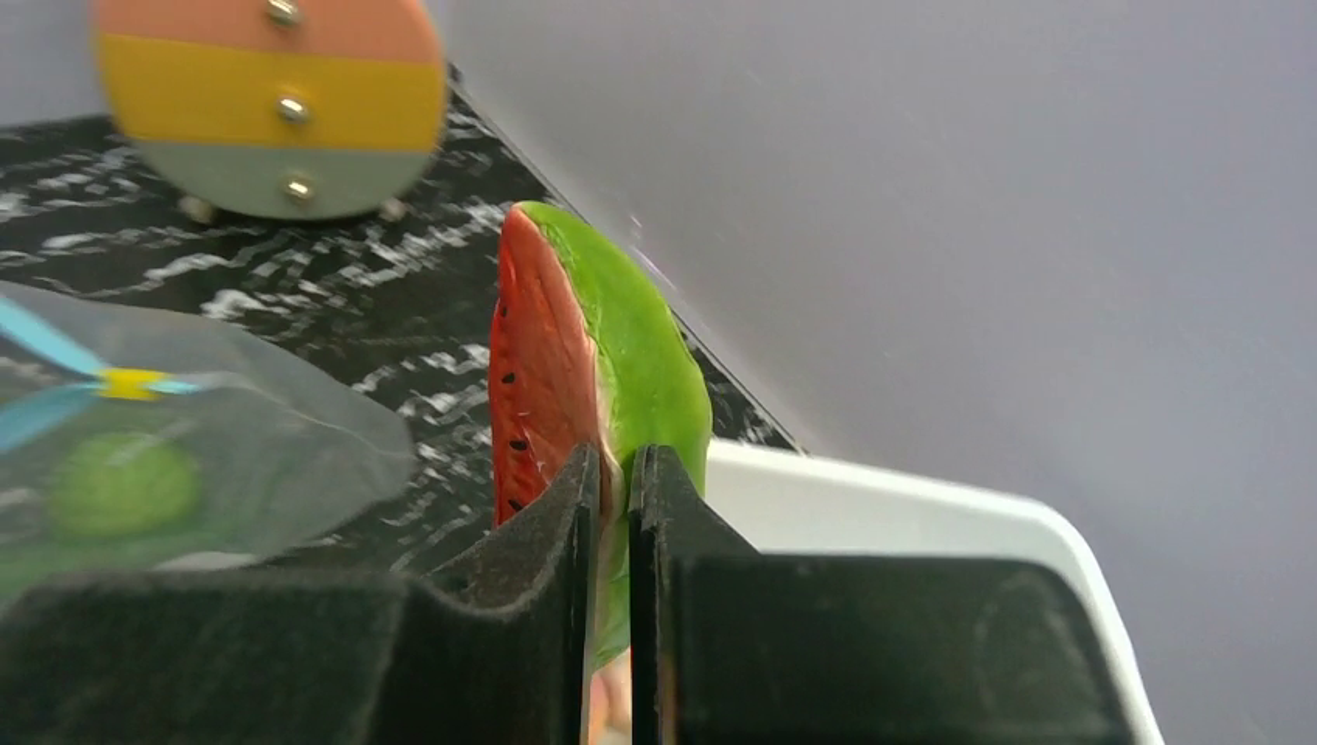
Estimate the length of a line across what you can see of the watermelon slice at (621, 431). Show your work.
Actual size ≈ 5.6 cm
Endpoints: (492, 439), (710, 427)
Size in pixels = √((710 − 492)² + (439 − 427)²) = 218 px
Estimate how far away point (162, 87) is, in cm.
46.0
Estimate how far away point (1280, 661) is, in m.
0.449
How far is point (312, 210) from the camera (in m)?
0.583
